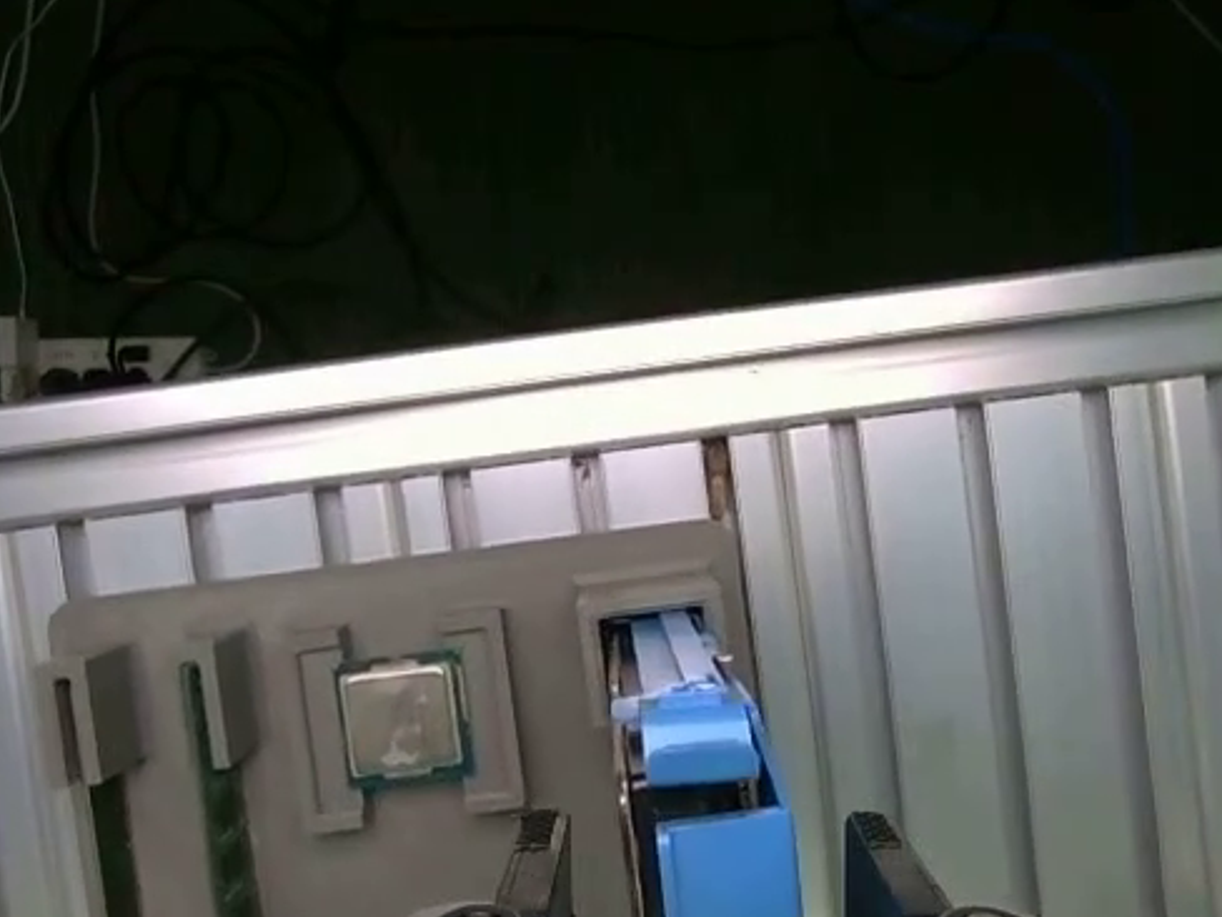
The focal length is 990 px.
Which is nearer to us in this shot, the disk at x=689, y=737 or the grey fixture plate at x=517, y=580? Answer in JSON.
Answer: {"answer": "disk"}
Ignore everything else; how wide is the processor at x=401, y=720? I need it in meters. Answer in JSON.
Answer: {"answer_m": 0.036}
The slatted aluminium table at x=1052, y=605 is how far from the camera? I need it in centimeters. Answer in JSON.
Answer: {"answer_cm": 30.5}
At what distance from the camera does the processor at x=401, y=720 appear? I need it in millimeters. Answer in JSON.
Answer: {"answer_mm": 281}
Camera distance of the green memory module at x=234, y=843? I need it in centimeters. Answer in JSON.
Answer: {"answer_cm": 28.0}
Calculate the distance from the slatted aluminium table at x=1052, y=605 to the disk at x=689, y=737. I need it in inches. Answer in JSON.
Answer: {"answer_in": 7.8}
